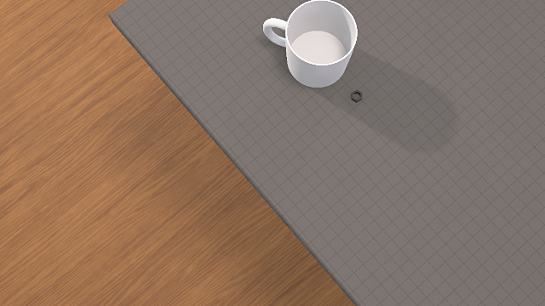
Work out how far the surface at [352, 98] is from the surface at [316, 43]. 8.3 cm
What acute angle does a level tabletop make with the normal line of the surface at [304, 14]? 2°
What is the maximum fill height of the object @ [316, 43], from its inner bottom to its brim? 7.4 cm
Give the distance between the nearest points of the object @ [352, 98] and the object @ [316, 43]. 2.4 cm
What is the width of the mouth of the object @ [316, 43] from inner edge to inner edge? 7.7 cm
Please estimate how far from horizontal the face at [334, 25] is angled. 87°
